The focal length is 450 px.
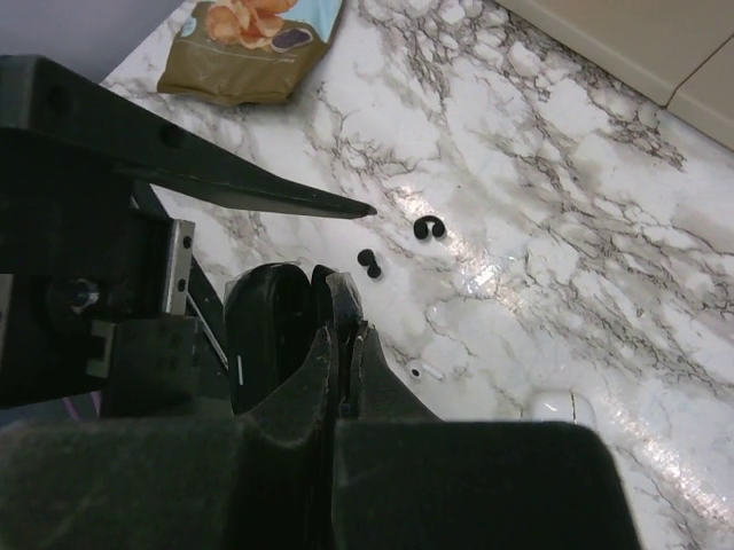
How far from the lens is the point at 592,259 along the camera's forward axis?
1.159 ft

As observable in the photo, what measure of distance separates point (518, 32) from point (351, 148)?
189 millimetres

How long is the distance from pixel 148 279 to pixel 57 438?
0.179 meters

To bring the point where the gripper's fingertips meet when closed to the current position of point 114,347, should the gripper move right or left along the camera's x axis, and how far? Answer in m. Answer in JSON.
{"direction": "left", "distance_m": 0.089}

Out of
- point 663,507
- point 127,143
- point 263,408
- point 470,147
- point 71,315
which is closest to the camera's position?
point 263,408

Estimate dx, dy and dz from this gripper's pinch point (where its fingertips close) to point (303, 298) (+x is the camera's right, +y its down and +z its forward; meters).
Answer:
(-0.017, -0.012, 0.007)

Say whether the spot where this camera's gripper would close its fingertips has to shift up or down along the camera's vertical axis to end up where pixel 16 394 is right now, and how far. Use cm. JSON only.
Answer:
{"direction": "down", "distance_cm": 1.9}

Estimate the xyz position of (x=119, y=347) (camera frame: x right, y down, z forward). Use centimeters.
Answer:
(-9.4, 2.6, 16.7)

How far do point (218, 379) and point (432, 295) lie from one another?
22.1 centimetres

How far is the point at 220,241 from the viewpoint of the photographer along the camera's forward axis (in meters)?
0.465

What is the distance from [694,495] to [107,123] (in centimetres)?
39.4

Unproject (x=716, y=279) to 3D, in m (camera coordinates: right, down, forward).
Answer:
(0.253, 0.001, 0.325)

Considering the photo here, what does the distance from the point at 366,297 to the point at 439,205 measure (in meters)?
0.105

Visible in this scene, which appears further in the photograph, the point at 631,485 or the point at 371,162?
the point at 371,162

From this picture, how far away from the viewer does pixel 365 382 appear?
0.096m

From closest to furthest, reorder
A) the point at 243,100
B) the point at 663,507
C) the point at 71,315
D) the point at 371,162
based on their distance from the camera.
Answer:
the point at 71,315 < the point at 663,507 < the point at 371,162 < the point at 243,100

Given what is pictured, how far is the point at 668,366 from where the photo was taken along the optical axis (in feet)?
1.057

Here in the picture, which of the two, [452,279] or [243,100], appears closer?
[452,279]

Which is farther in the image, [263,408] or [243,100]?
[243,100]

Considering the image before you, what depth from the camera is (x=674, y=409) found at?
0.315 m

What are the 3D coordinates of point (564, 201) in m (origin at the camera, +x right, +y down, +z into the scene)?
(0.161, -0.063, 0.370)

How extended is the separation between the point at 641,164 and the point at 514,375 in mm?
198

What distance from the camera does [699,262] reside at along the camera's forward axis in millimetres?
331

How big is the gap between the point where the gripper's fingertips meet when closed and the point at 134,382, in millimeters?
93

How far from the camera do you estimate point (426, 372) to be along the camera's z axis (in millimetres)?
373

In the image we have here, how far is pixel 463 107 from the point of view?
1.362 feet

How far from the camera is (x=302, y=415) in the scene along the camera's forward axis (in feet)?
0.259
